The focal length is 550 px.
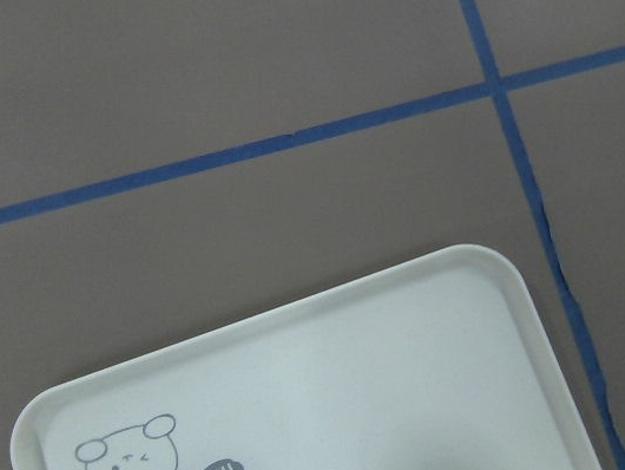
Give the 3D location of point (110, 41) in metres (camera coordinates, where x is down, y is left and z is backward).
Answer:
(-0.124, 0.130, -0.361)

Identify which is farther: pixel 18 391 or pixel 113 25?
pixel 113 25

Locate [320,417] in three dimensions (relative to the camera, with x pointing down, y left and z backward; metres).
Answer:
(0.106, -0.004, -0.316)

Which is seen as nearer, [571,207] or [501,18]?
[571,207]

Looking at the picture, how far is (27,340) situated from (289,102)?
0.215m

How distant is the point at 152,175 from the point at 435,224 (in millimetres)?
178

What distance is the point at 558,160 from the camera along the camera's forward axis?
1.113ft

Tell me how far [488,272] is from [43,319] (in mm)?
268

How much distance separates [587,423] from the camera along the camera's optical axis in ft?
1.024

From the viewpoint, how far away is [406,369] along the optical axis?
319 millimetres

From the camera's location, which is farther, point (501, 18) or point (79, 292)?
point (501, 18)

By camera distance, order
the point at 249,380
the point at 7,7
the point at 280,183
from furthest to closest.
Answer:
1. the point at 7,7
2. the point at 280,183
3. the point at 249,380

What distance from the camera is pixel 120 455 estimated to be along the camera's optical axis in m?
0.315

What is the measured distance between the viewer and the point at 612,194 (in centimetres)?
33.4

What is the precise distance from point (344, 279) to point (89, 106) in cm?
19.4

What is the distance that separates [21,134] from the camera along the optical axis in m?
0.352

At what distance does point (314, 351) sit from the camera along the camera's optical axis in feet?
1.059

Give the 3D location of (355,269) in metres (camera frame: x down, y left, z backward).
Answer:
(0.021, -0.026, -0.332)

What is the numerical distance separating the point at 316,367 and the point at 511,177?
167mm

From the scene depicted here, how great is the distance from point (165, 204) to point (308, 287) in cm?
10.2

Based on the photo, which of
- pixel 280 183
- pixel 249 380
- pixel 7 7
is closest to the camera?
pixel 249 380

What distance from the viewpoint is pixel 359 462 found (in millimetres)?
311

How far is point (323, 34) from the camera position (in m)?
0.357
